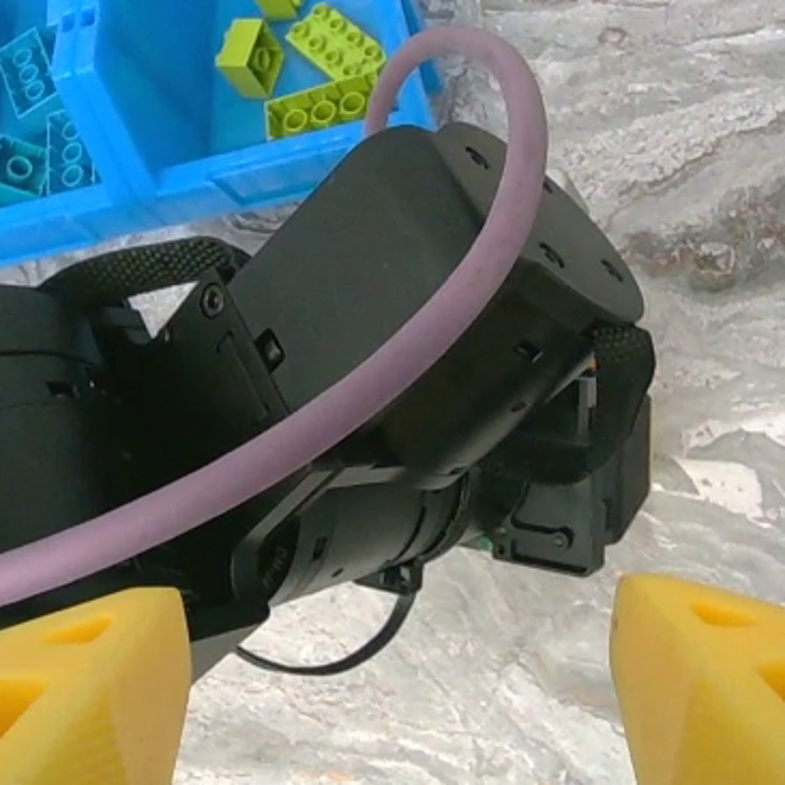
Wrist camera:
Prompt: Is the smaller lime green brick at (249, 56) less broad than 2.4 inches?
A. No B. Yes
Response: B.

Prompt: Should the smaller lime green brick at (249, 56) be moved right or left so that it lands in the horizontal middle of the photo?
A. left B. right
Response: B.

